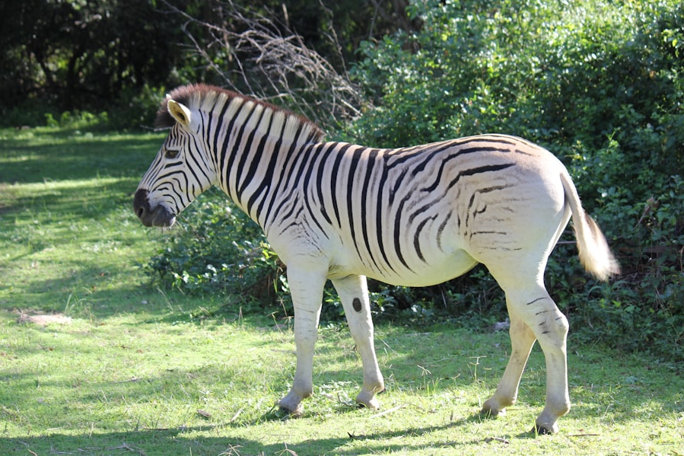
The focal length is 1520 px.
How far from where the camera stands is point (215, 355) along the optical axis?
13.3 meters

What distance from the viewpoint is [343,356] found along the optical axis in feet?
43.6

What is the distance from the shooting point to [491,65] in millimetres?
16437

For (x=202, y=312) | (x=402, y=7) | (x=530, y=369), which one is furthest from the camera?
(x=402, y=7)

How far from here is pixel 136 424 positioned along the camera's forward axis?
10305 millimetres

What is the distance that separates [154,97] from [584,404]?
37.1 metres

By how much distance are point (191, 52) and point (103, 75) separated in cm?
588

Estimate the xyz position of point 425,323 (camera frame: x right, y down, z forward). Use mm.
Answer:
(809, 927, 14682)

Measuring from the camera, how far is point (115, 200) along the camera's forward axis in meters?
26.4

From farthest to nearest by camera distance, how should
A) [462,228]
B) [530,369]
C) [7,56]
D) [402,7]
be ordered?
1. [7,56]
2. [402,7]
3. [530,369]
4. [462,228]

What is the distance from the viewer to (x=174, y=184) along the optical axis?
37.0ft

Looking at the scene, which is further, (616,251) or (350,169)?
(616,251)

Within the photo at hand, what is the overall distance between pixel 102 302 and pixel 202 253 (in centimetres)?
195

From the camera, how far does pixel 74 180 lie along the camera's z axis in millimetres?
30030

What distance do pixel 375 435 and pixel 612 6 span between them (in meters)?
9.54

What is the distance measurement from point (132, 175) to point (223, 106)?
1986 cm

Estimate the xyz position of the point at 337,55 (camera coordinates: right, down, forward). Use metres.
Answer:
(-0.11, -4.14, 36.48)

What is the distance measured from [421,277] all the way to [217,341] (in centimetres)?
447

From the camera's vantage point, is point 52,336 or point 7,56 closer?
point 52,336

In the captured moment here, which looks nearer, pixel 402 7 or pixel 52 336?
pixel 52 336

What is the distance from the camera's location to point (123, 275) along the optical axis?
60.7 ft

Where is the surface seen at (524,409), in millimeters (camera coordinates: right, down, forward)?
(1268, 1258, 10553)

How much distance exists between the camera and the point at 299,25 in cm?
4249
